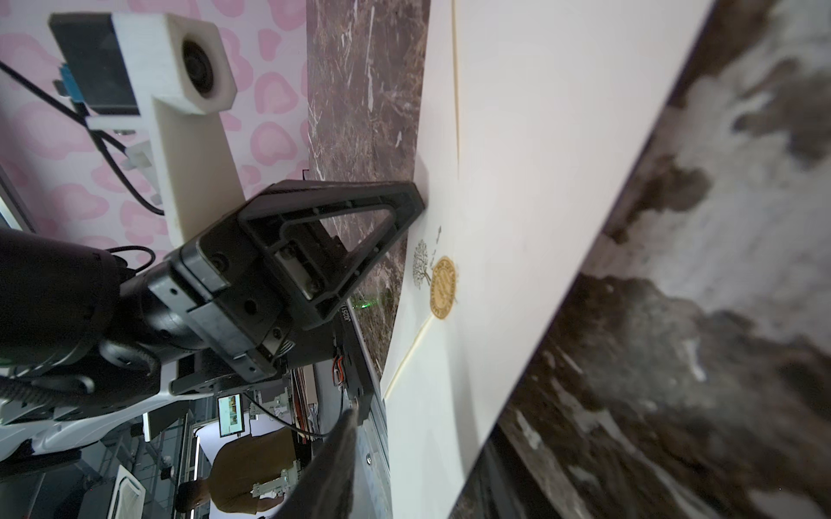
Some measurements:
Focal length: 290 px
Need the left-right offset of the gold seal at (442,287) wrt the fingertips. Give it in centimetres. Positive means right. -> +1.3
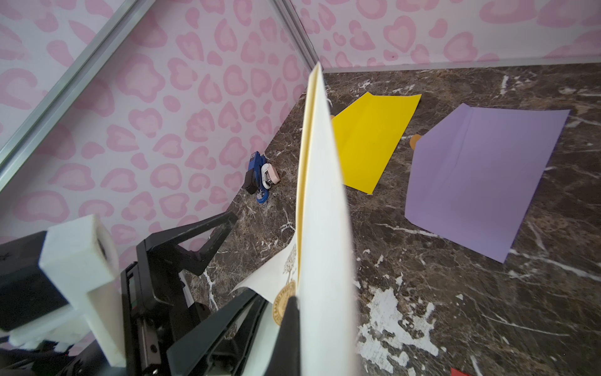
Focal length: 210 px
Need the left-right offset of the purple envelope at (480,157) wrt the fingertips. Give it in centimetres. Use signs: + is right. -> +27.9
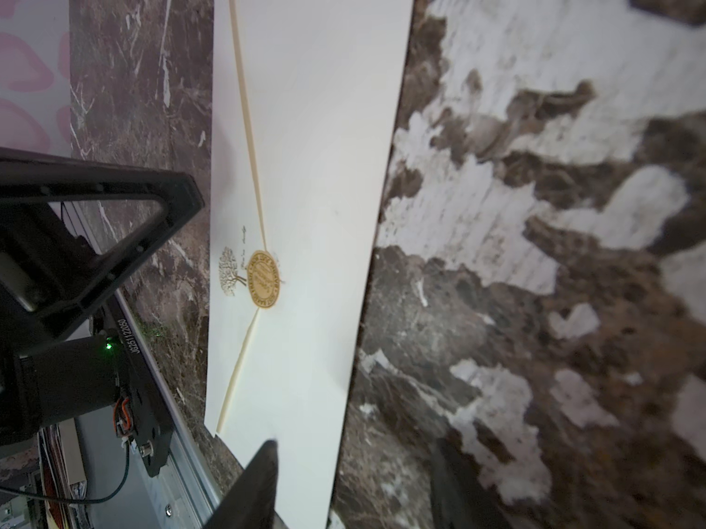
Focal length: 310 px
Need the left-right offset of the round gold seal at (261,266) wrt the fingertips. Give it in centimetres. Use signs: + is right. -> -4.5
